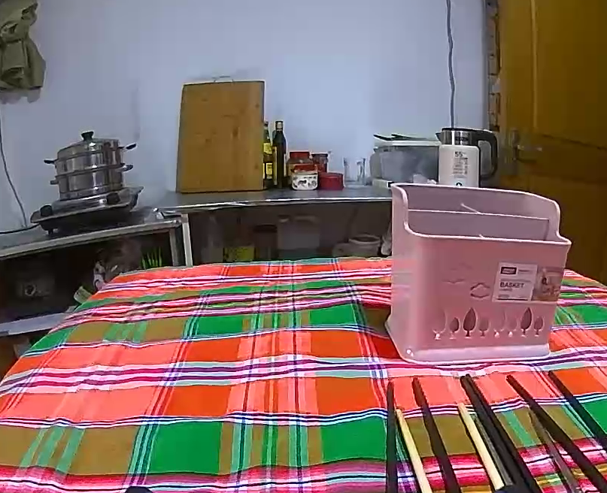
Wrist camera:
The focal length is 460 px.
Please tell me the depth of the spot at pixel 300,222 as seen from the camera. (in feet)
Roughly 5.8 feet.

Depth reading at the spot at pixel 57,131, in feet?
Roughly 5.4 feet.

Camera distance of the spot at pixel 603,226, in feet?
Roughly 5.9 feet.

The spot at pixel 490,302 closer than 3 feet to the lens? Return a boolean.
True

Can you tell how far the spot at pixel 365,131 is from the camera, in feet?
Roughly 6.1 feet.

